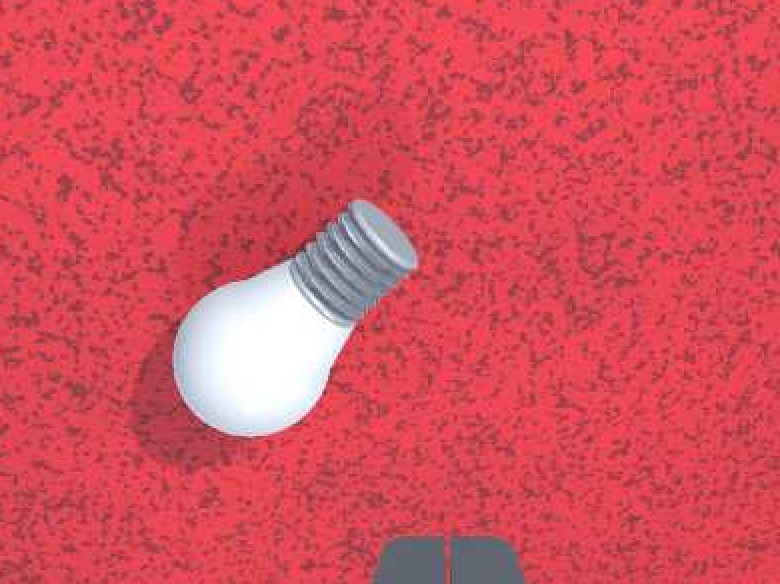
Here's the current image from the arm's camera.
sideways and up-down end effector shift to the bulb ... 26mm to the left, then 2mm up.
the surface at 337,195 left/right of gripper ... Left.
